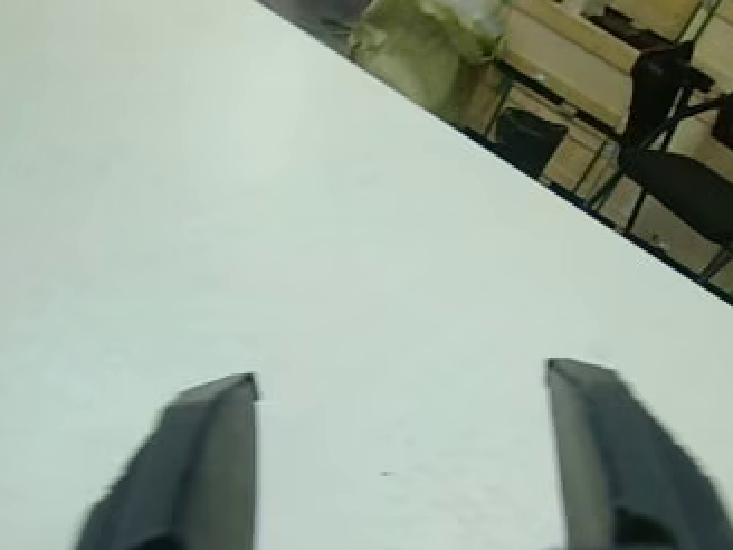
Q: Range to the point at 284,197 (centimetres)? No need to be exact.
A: 45
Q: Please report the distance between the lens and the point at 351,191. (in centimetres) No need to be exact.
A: 49
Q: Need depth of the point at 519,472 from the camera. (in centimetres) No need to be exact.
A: 31
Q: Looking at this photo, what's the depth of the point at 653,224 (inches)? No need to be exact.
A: 99
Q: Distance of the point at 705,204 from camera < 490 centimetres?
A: Yes
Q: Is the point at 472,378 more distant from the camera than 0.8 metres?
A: No
